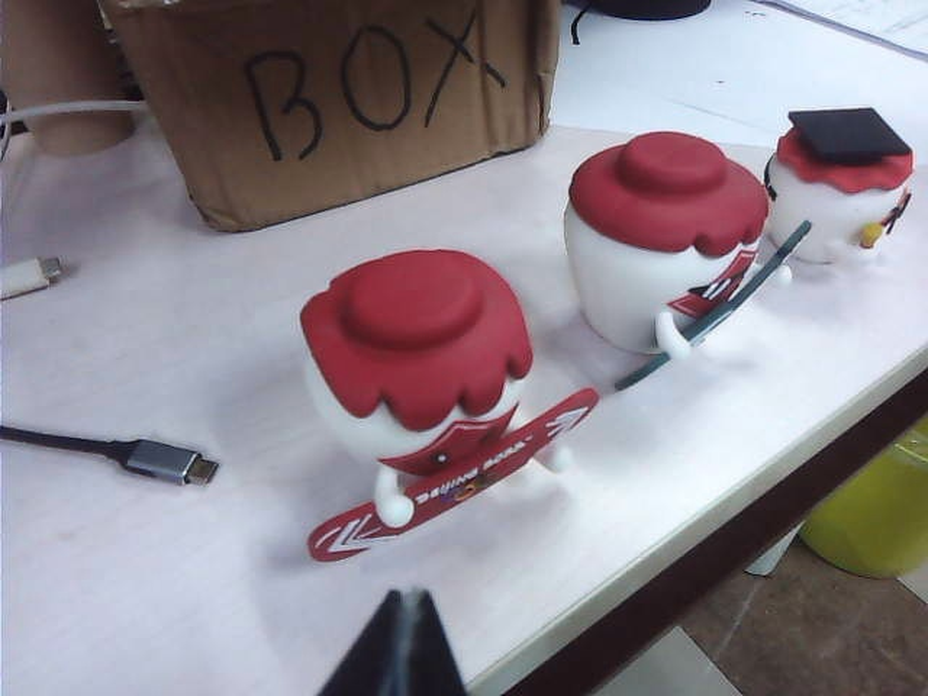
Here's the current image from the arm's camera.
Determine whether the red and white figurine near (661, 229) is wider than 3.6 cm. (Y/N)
Y.

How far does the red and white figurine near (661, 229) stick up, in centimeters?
Approximately 7.6 cm.

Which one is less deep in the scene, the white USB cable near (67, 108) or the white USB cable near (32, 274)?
The white USB cable near (32, 274).

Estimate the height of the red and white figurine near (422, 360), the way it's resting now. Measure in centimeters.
Approximately 7.5 cm.

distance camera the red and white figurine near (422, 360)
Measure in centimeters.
Approximately 16.5 cm.

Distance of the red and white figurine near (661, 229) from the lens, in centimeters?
Approximately 20.4 cm.

